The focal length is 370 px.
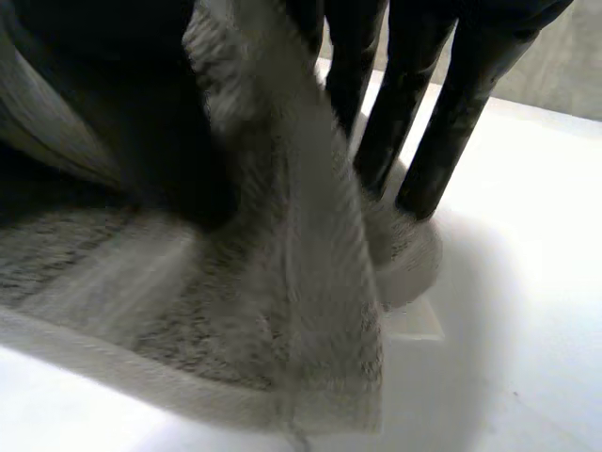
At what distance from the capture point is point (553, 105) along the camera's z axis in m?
0.516

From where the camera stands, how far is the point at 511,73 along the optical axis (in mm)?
540

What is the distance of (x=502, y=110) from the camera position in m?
0.486

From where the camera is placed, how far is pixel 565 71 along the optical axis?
495 millimetres

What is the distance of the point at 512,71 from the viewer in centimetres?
53.8

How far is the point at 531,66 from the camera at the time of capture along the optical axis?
20.50 inches

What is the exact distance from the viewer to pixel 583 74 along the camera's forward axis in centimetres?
48.4

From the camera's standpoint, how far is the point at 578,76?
0.488 m

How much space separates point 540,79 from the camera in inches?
20.39
